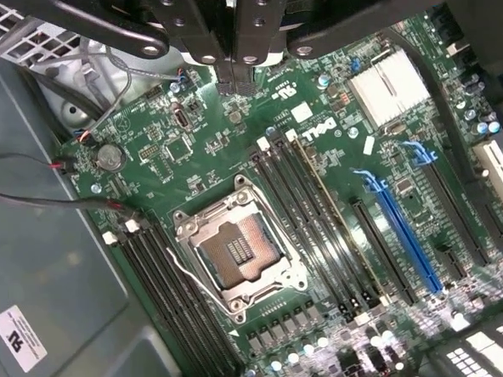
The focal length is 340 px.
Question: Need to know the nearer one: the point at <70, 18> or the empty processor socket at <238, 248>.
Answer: the point at <70, 18>

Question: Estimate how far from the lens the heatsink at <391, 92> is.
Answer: 24.1 centimetres

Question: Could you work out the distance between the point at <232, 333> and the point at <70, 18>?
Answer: 24.4 centimetres

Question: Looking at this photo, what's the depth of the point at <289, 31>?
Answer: 9.8 centimetres

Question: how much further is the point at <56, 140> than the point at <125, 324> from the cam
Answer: 3.8 centimetres

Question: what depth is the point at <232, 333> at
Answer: 26.7 centimetres

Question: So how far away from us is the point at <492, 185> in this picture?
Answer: 25.0 centimetres

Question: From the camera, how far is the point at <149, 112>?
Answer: 26.0 centimetres

